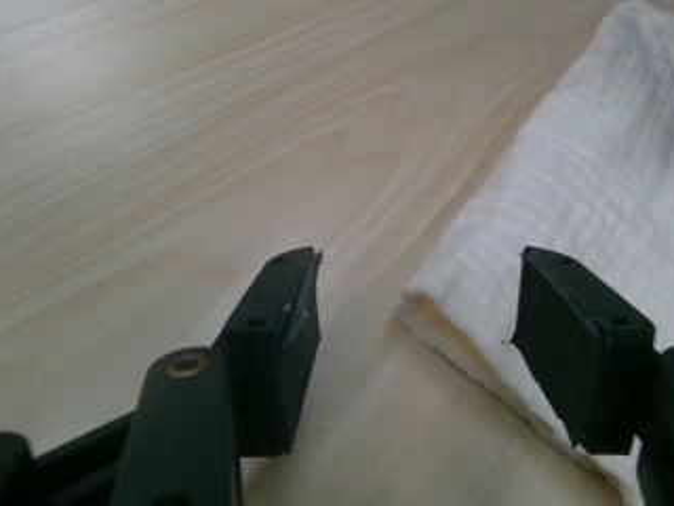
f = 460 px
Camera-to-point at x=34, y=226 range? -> Approximately 14.0 cm.
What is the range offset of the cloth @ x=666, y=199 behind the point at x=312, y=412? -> Roughly 5.9 cm farther from the camera.
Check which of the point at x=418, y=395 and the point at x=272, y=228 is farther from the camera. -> Farther: the point at x=272, y=228
